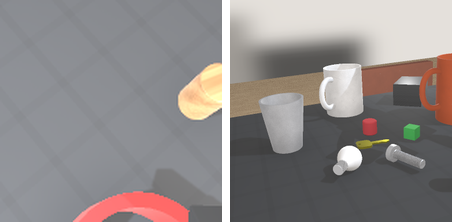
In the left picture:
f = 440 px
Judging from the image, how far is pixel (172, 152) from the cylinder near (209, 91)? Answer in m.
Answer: around 0.06 metres
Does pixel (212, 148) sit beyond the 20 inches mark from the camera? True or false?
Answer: false
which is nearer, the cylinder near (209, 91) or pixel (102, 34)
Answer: the cylinder near (209, 91)
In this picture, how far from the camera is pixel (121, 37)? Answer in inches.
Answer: around 14 inches
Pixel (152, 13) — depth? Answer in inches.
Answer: around 14 inches
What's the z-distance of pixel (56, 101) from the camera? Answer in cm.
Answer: around 33 centimetres
